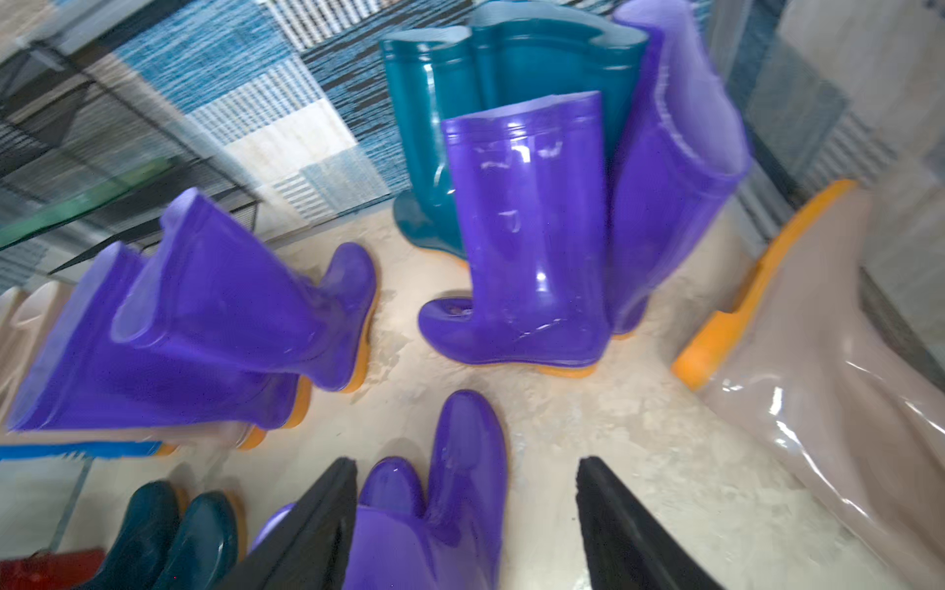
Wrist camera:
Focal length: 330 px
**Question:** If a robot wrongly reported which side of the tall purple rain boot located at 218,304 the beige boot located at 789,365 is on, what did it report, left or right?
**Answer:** Left

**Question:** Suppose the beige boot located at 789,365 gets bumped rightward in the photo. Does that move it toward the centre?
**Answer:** No

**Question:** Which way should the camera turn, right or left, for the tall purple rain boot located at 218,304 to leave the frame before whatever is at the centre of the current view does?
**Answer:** Right

